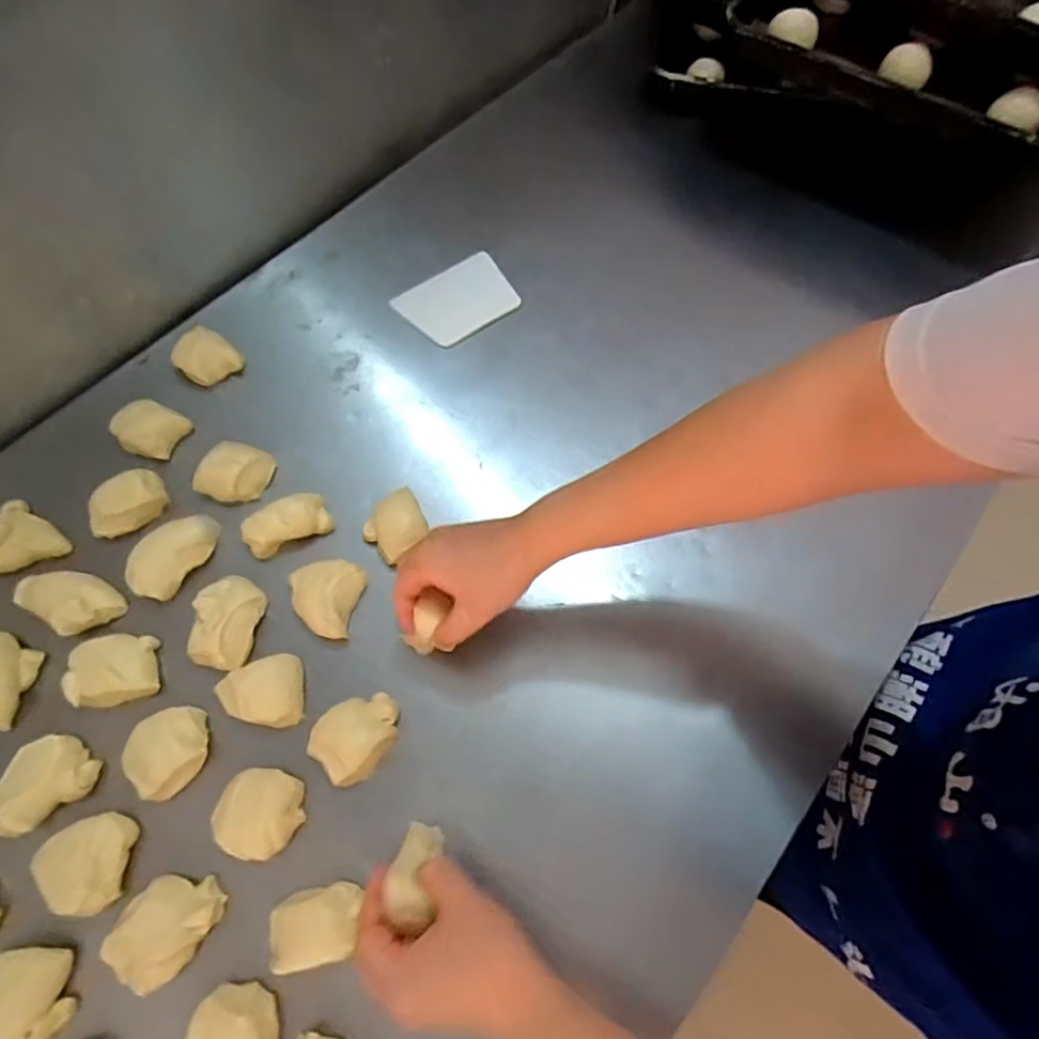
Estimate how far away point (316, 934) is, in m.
0.42
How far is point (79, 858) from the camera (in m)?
0.43
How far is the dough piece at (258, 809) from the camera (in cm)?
47.3
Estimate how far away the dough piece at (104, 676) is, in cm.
51.7
